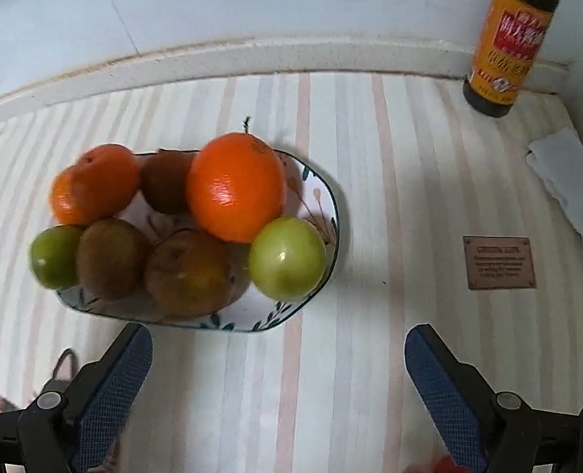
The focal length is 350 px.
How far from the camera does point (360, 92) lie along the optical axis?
0.351 metres

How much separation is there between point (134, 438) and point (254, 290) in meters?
0.165

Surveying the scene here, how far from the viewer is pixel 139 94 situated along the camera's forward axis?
1.249 ft

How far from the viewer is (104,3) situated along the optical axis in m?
0.274

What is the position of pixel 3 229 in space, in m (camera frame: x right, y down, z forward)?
(-0.354, -0.008, 0.324)

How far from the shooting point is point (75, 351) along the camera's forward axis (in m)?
0.264

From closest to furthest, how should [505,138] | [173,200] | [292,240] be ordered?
[292,240] → [173,200] → [505,138]

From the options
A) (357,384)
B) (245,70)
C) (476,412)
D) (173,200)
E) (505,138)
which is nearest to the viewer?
(476,412)

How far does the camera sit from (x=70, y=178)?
228 millimetres

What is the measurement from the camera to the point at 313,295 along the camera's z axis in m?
0.247

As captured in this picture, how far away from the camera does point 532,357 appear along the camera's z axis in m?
0.234

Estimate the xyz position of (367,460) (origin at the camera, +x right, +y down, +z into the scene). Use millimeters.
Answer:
(58, 167, 219)

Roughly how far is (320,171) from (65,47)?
35.2 centimetres

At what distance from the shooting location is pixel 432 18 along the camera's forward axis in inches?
11.64

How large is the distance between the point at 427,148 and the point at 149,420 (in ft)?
1.152

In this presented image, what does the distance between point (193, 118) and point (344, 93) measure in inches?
6.55

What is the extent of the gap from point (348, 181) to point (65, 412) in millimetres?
283

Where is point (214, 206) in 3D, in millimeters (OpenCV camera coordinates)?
(-52, -20, 234)

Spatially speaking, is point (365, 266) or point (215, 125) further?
point (215, 125)

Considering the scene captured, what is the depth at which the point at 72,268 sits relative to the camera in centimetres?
24.2

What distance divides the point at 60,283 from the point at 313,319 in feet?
0.684

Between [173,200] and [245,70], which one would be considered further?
[245,70]

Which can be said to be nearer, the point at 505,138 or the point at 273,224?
the point at 273,224
